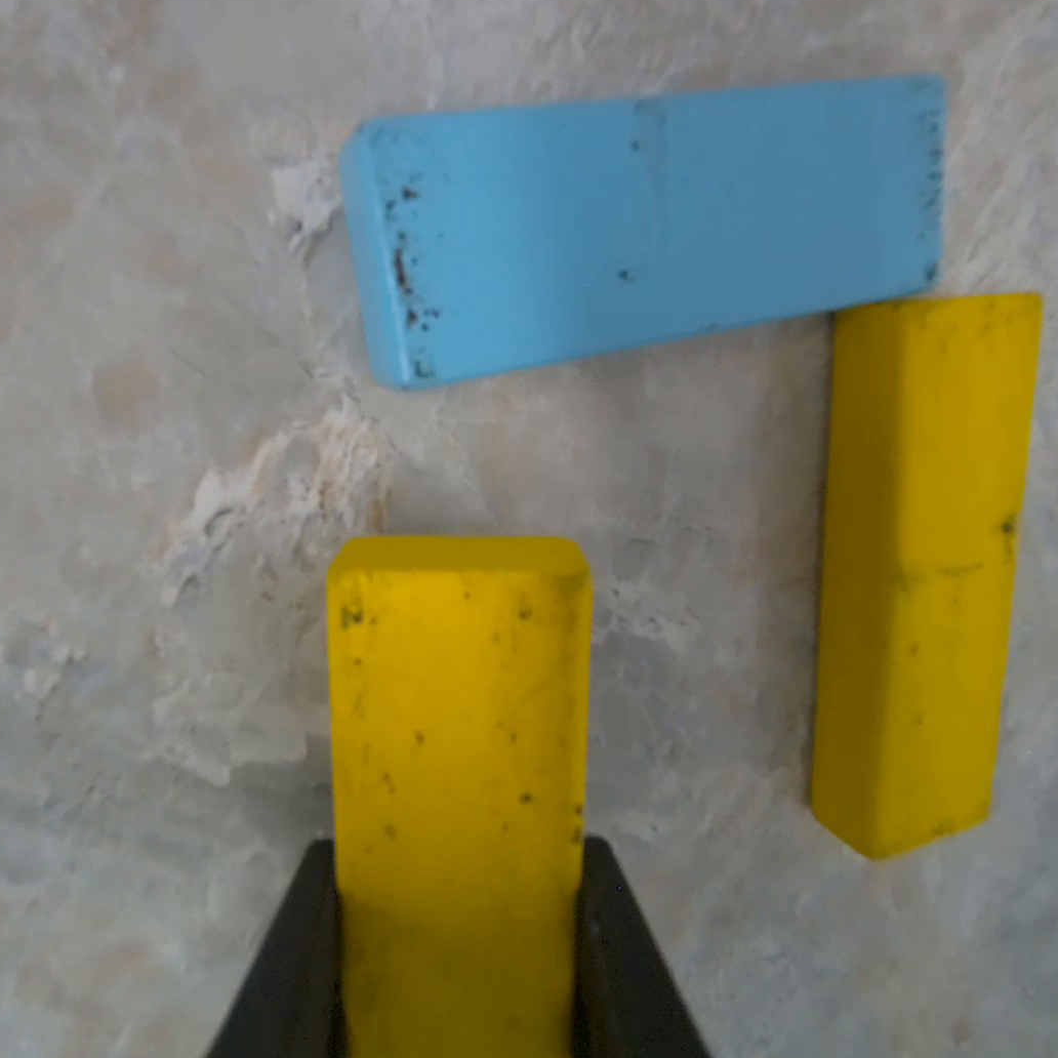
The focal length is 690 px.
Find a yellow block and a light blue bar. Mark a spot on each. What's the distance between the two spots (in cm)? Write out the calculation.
Yellow block: at (457, 615), depth ~ 7.4 cm
Light blue bar: at (594, 226), depth ~ 8.6 cm
Gap in the image plane ~ 4.7 cm
Depth gap = 8.6 - 7.4 = 1.2 cm
Total distance = sqrt(gap in the image plane**2 + depth gap**2) = sqrt(4.7**2 + 1.2**2) = 4.9 cm
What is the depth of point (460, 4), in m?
0.09
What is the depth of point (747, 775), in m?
0.13
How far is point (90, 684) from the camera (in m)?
0.09
